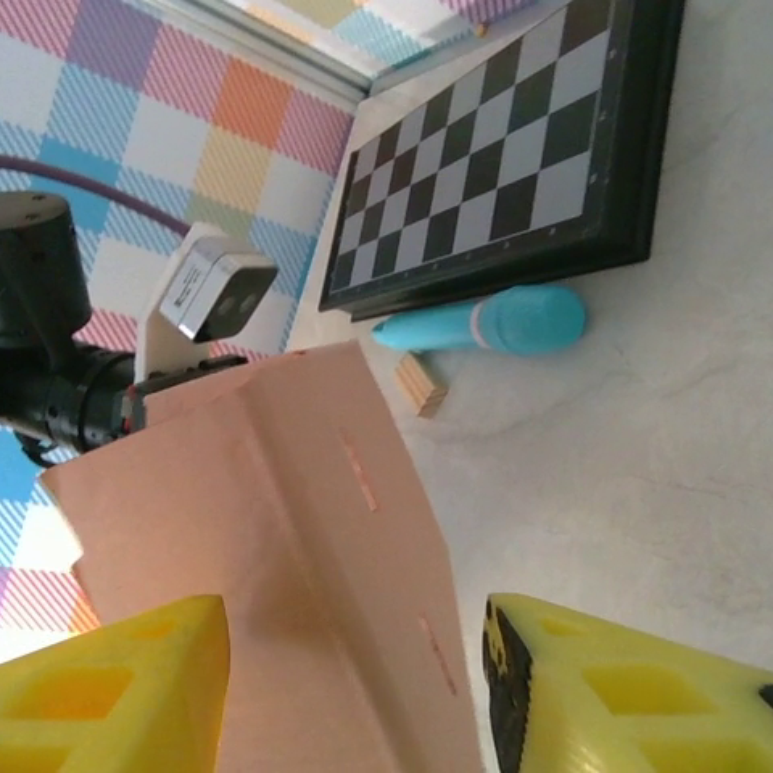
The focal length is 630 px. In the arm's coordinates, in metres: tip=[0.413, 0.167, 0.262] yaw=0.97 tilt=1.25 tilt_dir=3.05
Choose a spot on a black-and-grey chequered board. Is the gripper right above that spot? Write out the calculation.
Black-and-grey chequered board: pixel (496, 161)
Spot straight below the gripper: (353, 627)
Offset right in the picture ~ -0.118 m (measured in the arm's xy plane; from this camera angle, the point appears right of the landing spot)
Offset up in the picture ~ 0.345 m
Picture right, in the arm's axes = (cos(yaw), sin(yaw)) = (cos(0.97), sin(0.97)) = (0.565, 0.825)
Picture up, in the arm's axes = (-sin(yaw), cos(yaw)) = (-0.825, 0.565)
Move = offset right * picture right + offset up * picture up = -0.118 * (0.565, 0.825) + 0.345 * (-0.825, 0.565) = (-0.351, 0.098) m
Target = tip + move = (0.413, 0.167) + (-0.351, 0.098) = (0.062, 0.265) m
Length of the move = sqrt((-0.351)**2 + 0.098**2) = 0.364 m
Lined up (within 0.02 m)? 0.364 >= 0.02, so no
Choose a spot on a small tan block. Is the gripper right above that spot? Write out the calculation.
Small tan block: pixel (417, 384)
Spot straight below the gripper: (353, 627)
Offset right in the picture ~ -0.260 m (measured in the arm's xy plane; from this camera angle, the point appears right of the landing spot)
Offset up in the picture ~ 0.244 m
Picture right, in the arm's axes = (cos(yaw), sin(yaw)) = (cos(0.97), sin(0.97)) = (0.565, 0.825)
Picture up, in the arm's axes = (-sin(yaw), cos(yaw)) = (-0.825, 0.565)
Move = offset right * picture right + offset up * picture up = -0.260 * (0.565, 0.825) + 0.244 * (-0.825, 0.565) = (-0.348, -0.077) m
Target = tip + move = (0.413, 0.167) + (-0.348, -0.077) = (0.065, 0.090) m
Length of the move = sqrt((-0.348)**2 + (-0.077)**2) = 0.356 m
Lined up (within 0.02 m)? 0.356 >= 0.02, so no
